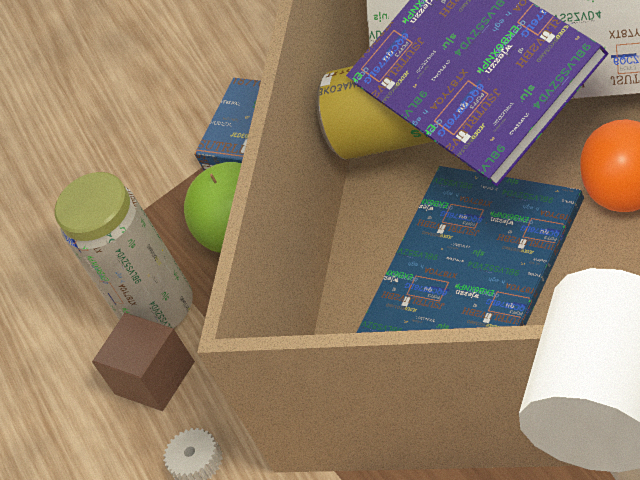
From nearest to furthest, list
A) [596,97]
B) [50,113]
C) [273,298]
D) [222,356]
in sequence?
1. [222,356]
2. [273,298]
3. [596,97]
4. [50,113]

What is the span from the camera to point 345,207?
201.0cm

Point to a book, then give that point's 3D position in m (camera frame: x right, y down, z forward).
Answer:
(478, 75), at (0.122, -0.127, 1.843)

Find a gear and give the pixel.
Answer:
(193, 455)

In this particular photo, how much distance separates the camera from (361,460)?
1.835 m

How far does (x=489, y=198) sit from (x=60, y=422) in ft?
1.307

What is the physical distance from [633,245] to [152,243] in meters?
0.385

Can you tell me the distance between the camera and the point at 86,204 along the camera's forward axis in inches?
74.74

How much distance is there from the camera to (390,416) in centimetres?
177.4

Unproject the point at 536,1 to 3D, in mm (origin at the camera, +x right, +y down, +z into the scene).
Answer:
(176, -194, 1943)

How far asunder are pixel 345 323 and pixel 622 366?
24.88 inches

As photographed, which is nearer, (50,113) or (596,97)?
(596,97)

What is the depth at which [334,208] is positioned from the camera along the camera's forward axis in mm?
1999

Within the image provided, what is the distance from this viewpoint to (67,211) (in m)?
1.900

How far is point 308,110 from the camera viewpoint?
1.955 metres

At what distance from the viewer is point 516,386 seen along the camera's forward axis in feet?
5.612

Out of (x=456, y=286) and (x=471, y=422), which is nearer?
(x=471, y=422)

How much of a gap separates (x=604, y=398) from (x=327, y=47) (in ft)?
2.472

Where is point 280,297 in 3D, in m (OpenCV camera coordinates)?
(-0.031, 0.045, 1.875)
